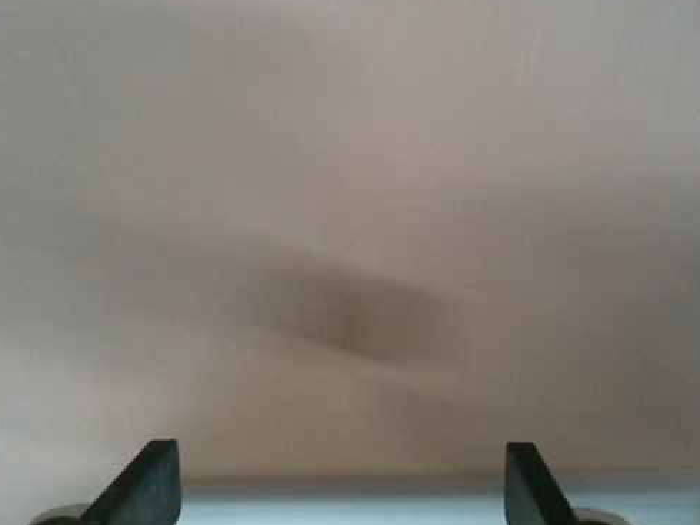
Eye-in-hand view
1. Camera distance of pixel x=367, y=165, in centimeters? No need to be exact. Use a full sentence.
Along the camera's viewing axis, pixel x=367, y=165 is 19 centimeters out.
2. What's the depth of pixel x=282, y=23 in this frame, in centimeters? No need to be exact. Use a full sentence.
Seen from the camera, pixel x=282, y=23 lies at a depth of 18 centimeters.
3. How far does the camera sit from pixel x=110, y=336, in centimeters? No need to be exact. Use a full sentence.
In this image, the depth of pixel x=110, y=336 is roughly 23 centimeters.
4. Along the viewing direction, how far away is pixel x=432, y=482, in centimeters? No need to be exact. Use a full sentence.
Pixel x=432, y=482 is at a depth of 24 centimeters.
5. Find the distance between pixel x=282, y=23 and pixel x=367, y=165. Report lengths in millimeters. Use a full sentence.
In the real scene, pixel x=282, y=23 and pixel x=367, y=165 are separated by 52 millimeters, point to point.
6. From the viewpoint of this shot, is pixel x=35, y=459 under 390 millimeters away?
Yes
